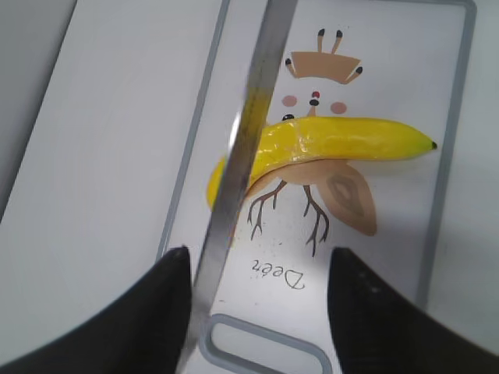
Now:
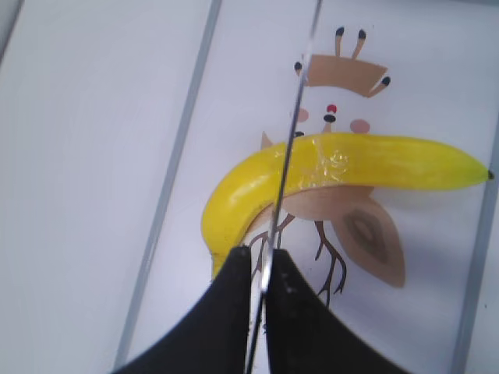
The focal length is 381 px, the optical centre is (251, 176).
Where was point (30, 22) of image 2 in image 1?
[72, 38]
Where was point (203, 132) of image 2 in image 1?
[213, 119]
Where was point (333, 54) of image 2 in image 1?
[316, 50]
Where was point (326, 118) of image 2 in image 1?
[311, 102]
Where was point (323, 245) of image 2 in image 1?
[310, 204]
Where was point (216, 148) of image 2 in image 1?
[223, 131]
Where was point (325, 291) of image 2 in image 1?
[312, 241]
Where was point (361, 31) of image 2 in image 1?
[338, 31]
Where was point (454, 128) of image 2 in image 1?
[415, 105]
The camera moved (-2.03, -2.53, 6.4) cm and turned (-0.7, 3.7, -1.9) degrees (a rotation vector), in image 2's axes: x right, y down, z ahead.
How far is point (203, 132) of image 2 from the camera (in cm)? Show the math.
Same point in image 1: (213, 119)
Lens distortion: small
Without the rotation = (213, 119) rotated by (0.7, -3.7, 1.9) degrees = (190, 112)
Parallax in y = 112 - 132 = -20 px
Pixels from centre = 112 - 176 = -64 px
Depth = (focal length · move down - pixels from centre · move ahead) / parallax = (381 · (-2.53) - (-64) · 6.4) / (-20) = (-963.93 - (-409.6)) / (-20) = -554.33 / (-20) = 27.7 cm
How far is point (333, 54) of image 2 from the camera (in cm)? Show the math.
Same point in image 1: (316, 50)
Lens distortion: small
Without the rotation = (316, 50) rotated by (0.7, -3.7, 1.9) degrees = (295, 48)
Parallax in x = 295 - 333 = -38 px
Pixels from centre = 295 - 251 = 44 px
Depth = (focal length · move right - pixels from centre · move ahead) / parallax = (381 · (-2.03) - 44 · 6.4) / (-38) = (-773.43 - 281.6) / (-38) = -1055.03 / (-38) = 27.8 cm
